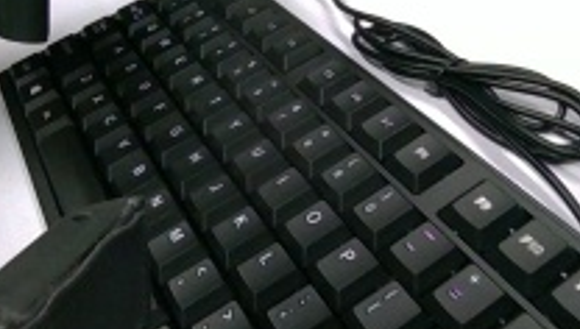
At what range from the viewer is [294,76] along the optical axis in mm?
241

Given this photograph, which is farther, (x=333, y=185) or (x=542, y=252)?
(x=333, y=185)

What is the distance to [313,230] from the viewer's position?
0.589 ft

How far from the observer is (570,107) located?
0.673 feet

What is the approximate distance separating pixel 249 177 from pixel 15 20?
8.2cm

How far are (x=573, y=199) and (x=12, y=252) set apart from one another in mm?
199

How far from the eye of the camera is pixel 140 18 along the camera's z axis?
0.997 ft

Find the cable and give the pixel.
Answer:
(492,85)

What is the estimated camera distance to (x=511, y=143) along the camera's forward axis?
0.664 ft

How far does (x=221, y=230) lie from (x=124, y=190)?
0.152 feet

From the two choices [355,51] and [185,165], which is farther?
[355,51]

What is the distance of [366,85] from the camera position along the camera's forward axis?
220 millimetres

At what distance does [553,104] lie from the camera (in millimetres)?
217

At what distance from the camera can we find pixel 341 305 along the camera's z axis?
0.535 feet

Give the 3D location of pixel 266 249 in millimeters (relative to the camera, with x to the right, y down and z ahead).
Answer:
(-7, 25, 179)

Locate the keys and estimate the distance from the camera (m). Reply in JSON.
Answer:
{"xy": [296, 235], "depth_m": 0.180}

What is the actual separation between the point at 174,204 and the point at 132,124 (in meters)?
0.06

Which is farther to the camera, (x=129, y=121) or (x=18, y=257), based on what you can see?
(x=129, y=121)

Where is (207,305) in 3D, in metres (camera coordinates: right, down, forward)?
(-0.023, 0.040, 0.174)
